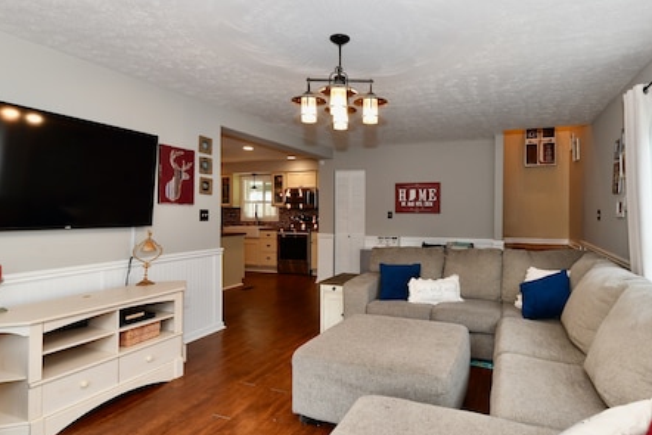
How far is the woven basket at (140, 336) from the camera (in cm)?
276.1
